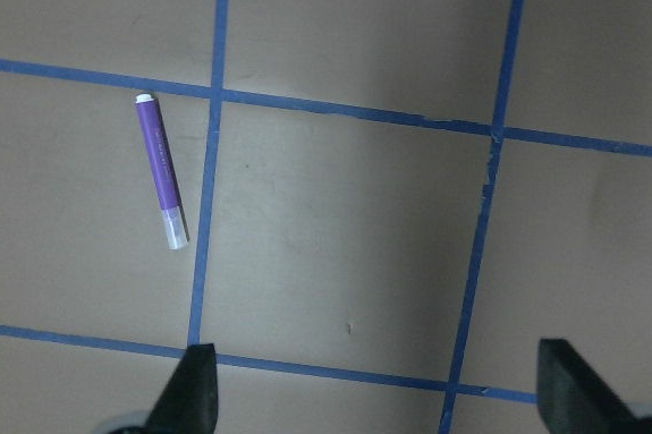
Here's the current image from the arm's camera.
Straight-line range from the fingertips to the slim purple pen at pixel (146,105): 33.6 cm.
